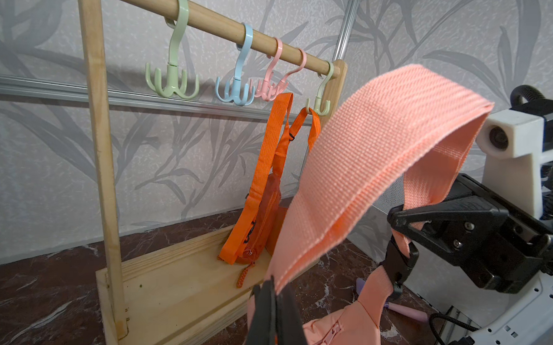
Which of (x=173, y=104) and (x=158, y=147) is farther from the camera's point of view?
(x=158, y=147)

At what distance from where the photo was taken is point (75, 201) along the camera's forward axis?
560mm

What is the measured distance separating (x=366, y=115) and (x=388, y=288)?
23.8cm

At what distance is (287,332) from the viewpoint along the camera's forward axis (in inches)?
2.57

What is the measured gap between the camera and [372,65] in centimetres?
83.4

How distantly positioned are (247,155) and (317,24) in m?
0.550

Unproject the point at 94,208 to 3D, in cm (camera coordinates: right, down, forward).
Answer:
(-51.6, 9.5, 59.5)

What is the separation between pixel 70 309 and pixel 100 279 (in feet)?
0.243

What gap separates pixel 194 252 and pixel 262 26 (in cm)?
70.2

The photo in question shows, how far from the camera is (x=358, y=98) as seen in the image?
0.270 feet

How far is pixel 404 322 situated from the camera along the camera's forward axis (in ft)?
1.979

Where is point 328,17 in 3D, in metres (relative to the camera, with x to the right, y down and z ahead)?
(0.203, -0.572, 0.825)

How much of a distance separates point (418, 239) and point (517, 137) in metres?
0.109

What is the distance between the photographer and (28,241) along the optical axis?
530mm

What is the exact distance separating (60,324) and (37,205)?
0.917ft

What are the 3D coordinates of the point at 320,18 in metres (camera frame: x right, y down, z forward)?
(0.168, -0.556, 0.807)

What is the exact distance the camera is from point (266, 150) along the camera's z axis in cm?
53.2

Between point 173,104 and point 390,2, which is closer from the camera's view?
point 173,104

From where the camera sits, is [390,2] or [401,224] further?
[390,2]

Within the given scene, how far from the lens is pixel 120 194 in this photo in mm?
624

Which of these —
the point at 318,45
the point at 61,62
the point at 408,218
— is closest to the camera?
the point at 408,218

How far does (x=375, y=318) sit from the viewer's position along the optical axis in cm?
25.5

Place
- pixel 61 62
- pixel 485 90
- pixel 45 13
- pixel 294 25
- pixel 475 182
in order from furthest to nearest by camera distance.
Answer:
pixel 294 25 → pixel 485 90 → pixel 61 62 → pixel 45 13 → pixel 475 182
